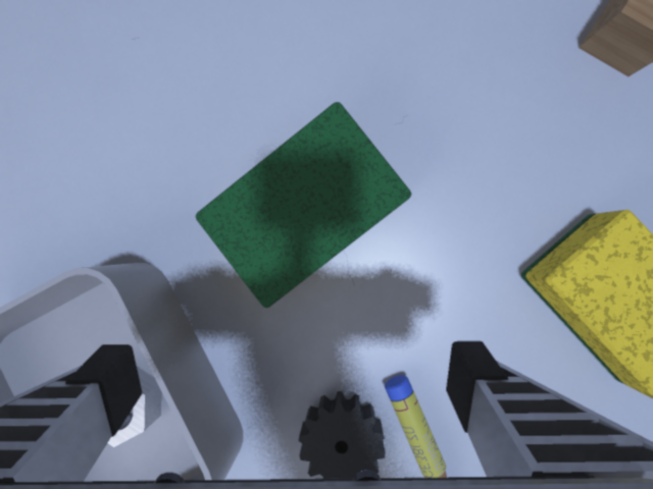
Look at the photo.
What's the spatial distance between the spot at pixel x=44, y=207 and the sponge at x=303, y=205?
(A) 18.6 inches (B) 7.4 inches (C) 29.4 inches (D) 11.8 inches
B

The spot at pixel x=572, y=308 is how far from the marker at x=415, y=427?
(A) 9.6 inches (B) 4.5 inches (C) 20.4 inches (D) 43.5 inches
B

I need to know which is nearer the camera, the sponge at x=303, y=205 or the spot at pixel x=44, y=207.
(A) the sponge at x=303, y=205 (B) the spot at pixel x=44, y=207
A

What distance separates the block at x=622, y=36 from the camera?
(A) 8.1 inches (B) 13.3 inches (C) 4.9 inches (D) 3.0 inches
A

